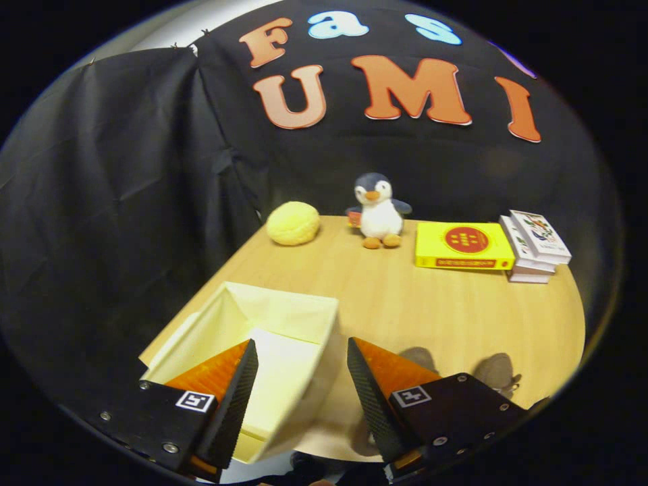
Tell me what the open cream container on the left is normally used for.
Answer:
It is normally used for holding or storing things.
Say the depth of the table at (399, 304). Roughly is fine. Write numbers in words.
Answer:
forty-four centimetres
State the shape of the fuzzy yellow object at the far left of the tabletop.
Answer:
It is roundish, like a slightly flattened ball.
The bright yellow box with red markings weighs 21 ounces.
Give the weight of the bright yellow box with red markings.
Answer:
21 ounces
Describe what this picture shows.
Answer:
A two-fingered gripper reaches over a light wooden table holding a cream bin, a penguin toy, a yellow fuzzy object, a yellow box and some white book-like items, with large letters on a black curtain behind.
